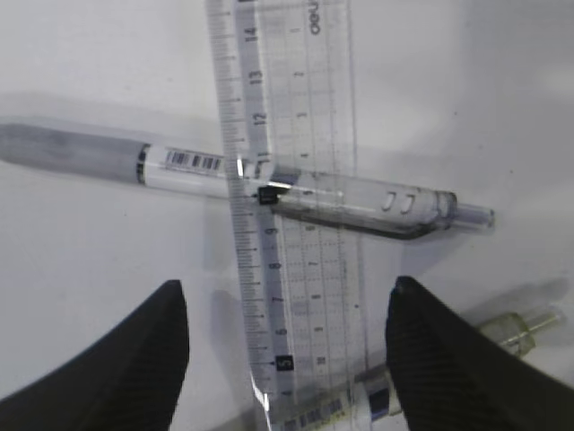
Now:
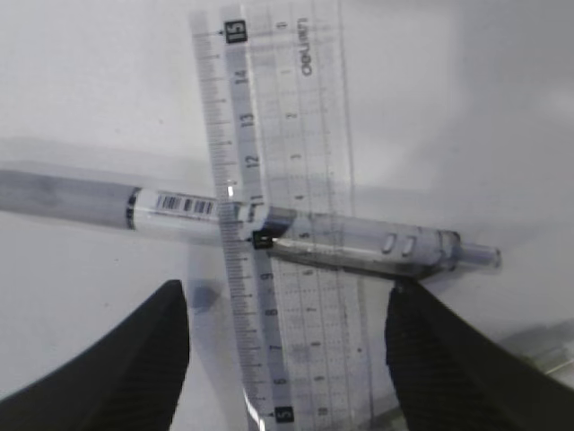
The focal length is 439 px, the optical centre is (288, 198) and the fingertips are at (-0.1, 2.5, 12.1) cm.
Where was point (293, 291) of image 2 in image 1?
[296, 246]
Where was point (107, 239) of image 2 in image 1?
[116, 194]
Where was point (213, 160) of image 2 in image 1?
[221, 117]
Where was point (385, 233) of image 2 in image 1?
[385, 192]
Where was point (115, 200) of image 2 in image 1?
[125, 156]
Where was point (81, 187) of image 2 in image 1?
[92, 142]
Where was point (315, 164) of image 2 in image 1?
[320, 123]
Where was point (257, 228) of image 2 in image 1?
[263, 185]
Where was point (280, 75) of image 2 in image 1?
[289, 34]
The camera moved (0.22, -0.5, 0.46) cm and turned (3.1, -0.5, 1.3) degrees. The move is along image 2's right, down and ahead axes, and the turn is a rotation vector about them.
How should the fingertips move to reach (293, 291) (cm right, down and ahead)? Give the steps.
Same point in image 1: (296, 246)
Lens distortion: small
Corrected for the turn = (296, 246) rotated by (-3.1, 0.5, -1.3) degrees = (301, 270)
Shift in y = 270 − 291 = -21 px
Pixels from centre = 270 − 198 = 72 px
Depth = (focal length × move down − pixels from centre × move ahead) / shift = (439 × (-0.5) − 72 × 0.46) / (-21) = (-219.5 − 33.12) / (-21) = -252.62 / (-21) = 12.0 cm
Right of the camera = (x − centre x) × depth / focal length = (293 − 288) × 12.0 / 439 = 0.1 cm
Down from the camera = (y − centre y) × depth / focal length = (291 − 198) × 12.0 / 439 = 2.5 cm
Offset = (right, down, depth) − fingertips = (0.1, 2.5, 12.0) − (-0.1, 2.5, 12.1) = (0.2, 0.0, -0.1) cm
If I closed now, would that point be between the fingertips? yes
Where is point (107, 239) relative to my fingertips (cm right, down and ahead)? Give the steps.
Same point in image 1: (116, 194)
Lens distortion: small
Corrected for the turn = (116, 194) rotated by (-3.1, 0.5, -1.3) degrees = (120, 222)
Shift in y = 222 − 239 = -17 px
Pixels from centre = 222 − 198 = 24 px
Depth = (focal length × move down − pixels from centre × move ahead) / shift = (439 × (-0.5) − 24 × 0.46) / (-17) = (-219.5 − 11.04) / (-17) = -230.54 / (-17) = 13.6 cm
Right of the camera = (x − centre x) × depth / focal length = (107 − 288) × 13.6 / 439 = -5.6 cm
Down from the camera = (y − centre y) × depth / focal length = (239 − 198) × 13.6 / 439 = 1.3 cm
Offset = (right, down, depth) − fingertips = (-5.6, 1.3, 13.6) − (-0.1, 2.5, 12.1) = (-5.5, -1.2, 1.5) cm
If I closed now, would that point be between the fingertips? no
